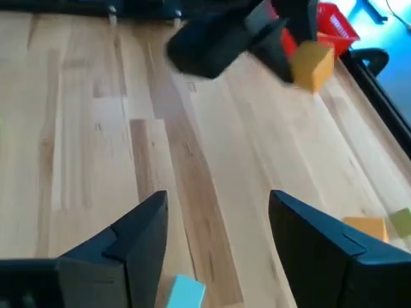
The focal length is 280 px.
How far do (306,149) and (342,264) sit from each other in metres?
0.354

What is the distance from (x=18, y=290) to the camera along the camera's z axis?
0.035 metres

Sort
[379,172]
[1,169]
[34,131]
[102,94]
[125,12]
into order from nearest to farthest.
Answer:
[1,169]
[34,131]
[102,94]
[379,172]
[125,12]

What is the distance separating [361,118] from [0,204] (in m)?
0.510

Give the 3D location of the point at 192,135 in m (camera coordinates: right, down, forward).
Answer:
(-0.018, -0.024, 0.363)

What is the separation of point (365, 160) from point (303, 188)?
0.126m

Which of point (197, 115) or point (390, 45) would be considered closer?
point (197, 115)

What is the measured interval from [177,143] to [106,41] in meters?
0.214

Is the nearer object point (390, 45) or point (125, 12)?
point (125, 12)

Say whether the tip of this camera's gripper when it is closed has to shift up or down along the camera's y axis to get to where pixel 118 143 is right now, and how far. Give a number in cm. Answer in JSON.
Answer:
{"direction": "up", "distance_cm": 3.2}

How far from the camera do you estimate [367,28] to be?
2.628 meters

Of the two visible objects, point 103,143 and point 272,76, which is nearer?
point 103,143

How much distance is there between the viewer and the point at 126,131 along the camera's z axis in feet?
1.125

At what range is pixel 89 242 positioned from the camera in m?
0.065

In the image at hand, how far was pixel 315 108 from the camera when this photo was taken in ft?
1.470

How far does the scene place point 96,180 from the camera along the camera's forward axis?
29.9 cm

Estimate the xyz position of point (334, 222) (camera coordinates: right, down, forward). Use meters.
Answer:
(0.036, 0.019, 0.078)

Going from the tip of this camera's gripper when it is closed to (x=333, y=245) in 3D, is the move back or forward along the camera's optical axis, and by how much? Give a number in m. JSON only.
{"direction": "back", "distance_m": 0.044}

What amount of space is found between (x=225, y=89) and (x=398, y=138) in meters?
0.289

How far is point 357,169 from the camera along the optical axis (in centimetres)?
39.8

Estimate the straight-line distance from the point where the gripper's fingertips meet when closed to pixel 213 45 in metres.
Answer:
0.148

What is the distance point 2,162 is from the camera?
28.5cm

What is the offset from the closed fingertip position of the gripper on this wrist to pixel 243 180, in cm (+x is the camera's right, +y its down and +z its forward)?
(4.0, 1.3, 23.5)

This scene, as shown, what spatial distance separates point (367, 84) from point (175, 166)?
1.282 ft

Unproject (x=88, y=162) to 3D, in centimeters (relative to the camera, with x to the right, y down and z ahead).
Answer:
(-13.2, 1.0, 30.8)

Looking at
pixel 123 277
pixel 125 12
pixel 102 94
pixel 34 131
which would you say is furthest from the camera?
pixel 125 12

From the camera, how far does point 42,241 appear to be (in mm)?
254
